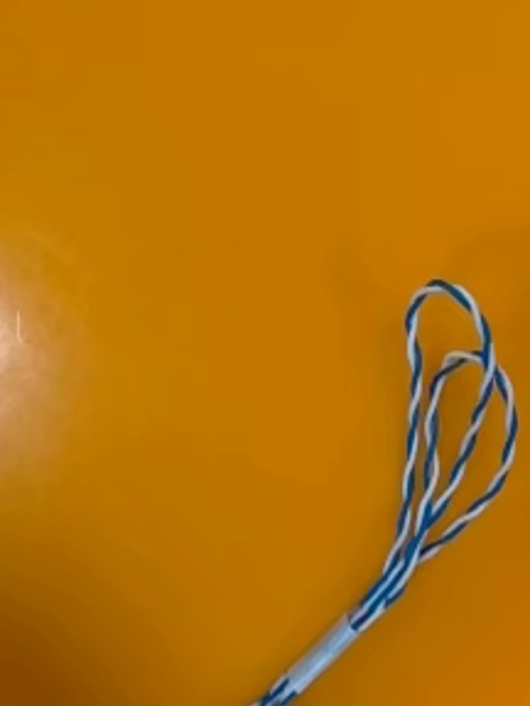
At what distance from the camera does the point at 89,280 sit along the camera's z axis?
19.2cm

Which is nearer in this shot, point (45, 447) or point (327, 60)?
point (327, 60)

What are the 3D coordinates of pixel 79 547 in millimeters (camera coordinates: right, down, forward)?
(-38, 41, 205)

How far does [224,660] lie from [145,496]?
0.131ft

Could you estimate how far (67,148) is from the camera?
187 millimetres

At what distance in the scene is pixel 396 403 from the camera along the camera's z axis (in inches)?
7.47

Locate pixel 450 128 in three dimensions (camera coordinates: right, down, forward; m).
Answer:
(0.034, -0.041, 0.177)

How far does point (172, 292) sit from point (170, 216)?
0.015 m

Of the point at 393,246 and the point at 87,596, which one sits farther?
the point at 87,596

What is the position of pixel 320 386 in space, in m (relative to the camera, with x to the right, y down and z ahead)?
(0.011, 0.007, 0.191)

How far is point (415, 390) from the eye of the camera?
184 millimetres

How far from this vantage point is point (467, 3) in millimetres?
173

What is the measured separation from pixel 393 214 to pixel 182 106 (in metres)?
0.044

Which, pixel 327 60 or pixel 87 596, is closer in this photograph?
pixel 327 60

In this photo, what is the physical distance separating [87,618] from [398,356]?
8.7cm

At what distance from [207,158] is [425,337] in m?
0.053

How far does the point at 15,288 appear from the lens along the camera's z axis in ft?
0.638

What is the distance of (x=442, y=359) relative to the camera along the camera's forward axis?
187 millimetres

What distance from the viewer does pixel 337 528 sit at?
19.7 cm

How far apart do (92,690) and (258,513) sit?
5.6 centimetres

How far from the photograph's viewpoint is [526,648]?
0.198 metres
